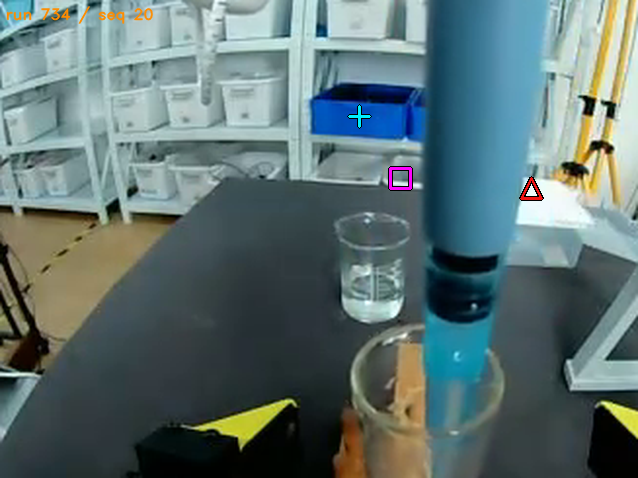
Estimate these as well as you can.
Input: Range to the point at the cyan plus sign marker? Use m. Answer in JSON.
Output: {"value_m": 1.66}
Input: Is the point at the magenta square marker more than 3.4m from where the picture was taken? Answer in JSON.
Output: {"value": false}
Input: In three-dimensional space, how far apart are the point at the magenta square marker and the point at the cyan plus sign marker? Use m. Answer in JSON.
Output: {"value_m": 0.52}
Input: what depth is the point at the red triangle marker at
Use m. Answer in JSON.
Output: {"value_m": 0.47}
